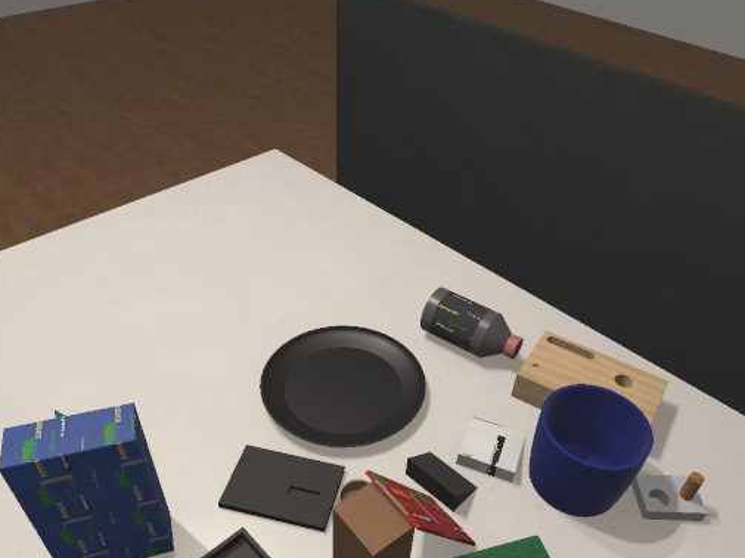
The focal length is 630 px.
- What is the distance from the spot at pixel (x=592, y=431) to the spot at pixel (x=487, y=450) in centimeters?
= 12.3
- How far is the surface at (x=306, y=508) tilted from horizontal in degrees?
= 1
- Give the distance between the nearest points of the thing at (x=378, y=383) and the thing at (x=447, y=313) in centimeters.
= 3.9
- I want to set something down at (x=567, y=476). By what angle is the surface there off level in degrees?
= 88
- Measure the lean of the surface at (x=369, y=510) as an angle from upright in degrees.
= 90
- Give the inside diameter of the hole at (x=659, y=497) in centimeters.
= 2.1
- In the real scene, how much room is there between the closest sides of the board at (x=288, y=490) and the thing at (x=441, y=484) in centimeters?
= 6.7
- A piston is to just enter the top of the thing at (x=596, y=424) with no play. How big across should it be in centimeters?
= 10.4
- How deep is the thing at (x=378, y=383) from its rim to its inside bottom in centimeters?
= 1.2
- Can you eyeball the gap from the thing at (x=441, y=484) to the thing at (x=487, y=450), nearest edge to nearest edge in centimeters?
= 0.8
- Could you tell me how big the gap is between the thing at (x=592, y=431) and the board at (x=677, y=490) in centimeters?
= 1.2
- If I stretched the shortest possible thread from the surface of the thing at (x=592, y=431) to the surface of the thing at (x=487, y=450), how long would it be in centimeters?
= 1.1
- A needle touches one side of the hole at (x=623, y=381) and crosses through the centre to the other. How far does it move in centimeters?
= 2.2
